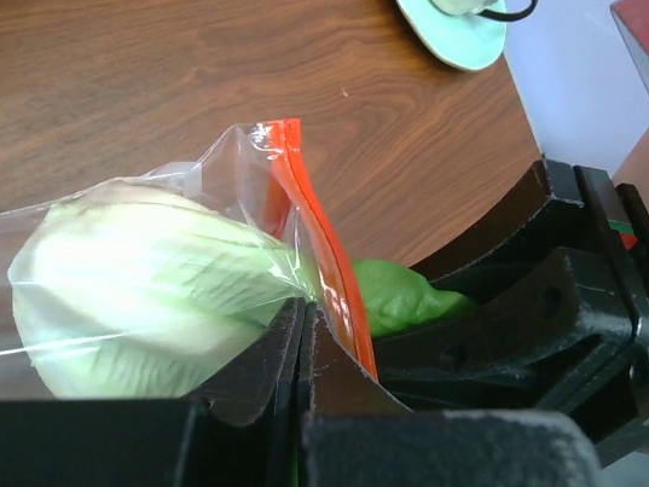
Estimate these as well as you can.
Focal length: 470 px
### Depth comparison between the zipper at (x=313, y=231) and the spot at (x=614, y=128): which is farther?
the spot at (x=614, y=128)

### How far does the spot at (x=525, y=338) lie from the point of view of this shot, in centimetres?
11.4 centimetres

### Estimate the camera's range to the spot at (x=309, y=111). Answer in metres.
0.383 metres

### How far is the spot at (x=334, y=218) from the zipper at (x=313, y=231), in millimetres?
229 millimetres

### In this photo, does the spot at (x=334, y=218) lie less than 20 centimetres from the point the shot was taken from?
no

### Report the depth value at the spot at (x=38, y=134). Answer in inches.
10.5 inches

